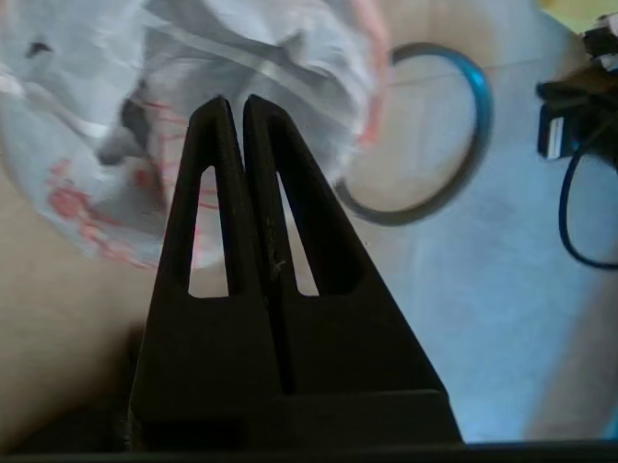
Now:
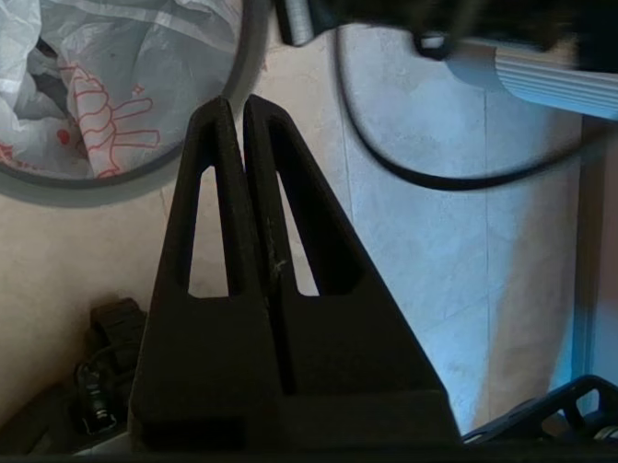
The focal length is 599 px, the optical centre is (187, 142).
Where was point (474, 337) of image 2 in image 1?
[514, 410]
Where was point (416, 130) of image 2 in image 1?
[495, 192]
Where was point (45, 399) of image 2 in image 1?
[70, 421]
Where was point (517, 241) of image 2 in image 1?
[578, 319]
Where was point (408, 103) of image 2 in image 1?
[492, 163]
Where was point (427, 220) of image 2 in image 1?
[489, 286]
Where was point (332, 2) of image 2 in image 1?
moved
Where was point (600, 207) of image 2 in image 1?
out of view
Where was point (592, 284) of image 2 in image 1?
out of view
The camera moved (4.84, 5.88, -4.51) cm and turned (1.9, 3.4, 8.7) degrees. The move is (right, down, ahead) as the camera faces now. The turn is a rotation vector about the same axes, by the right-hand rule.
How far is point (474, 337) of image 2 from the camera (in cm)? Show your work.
In image 1: (514, 410)
Lens distortion: small
Corrected for the turn = (514, 410) rotated by (-1.9, -3.4, -8.7) degrees = (511, 376)
Disparity in y = 376 − 337 = 39 px
Pixels from centre = 376 − 142 = 234 px
Depth = (focal length × move down − pixels from centre × move ahead) / disparity = (599 × 5.88 − 234 × (-4.51)) / 39 = (3522.12 − (-1055.34)) / 39 = 4577.46 / 39 = 117.4 cm
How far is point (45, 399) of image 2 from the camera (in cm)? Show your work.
In image 1: (70, 421)
Lens distortion: small
Corrected for the turn = (70, 421) rotated by (-1.9, -3.4, -8.7) degrees = (77, 467)
Disparity in y = 467 − 399 = 68 px
Pixels from centre = 467 − 142 = 325 px
Depth = (focal length × move down − pixels from centre × move ahead) / disparity = (599 × 5.88 − 325 × (-4.51)) / 68 = (3522.12 − (-1465.75)) / 68 = 4987.87 / 68 = 73.4 cm
